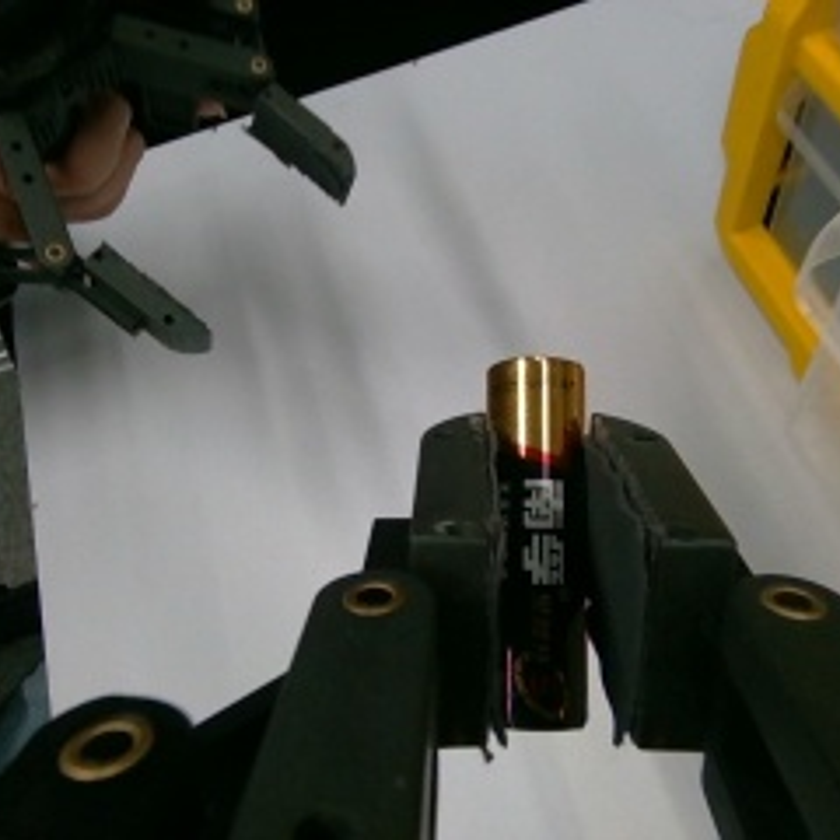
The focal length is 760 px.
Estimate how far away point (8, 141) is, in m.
0.221
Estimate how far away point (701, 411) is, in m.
0.328
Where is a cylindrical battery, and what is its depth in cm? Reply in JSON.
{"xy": [537, 383], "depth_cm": 9.7}
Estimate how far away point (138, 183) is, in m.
0.431
